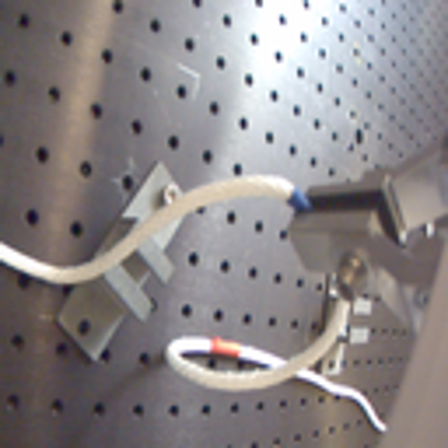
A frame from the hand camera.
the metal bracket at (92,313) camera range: 0.186 m.
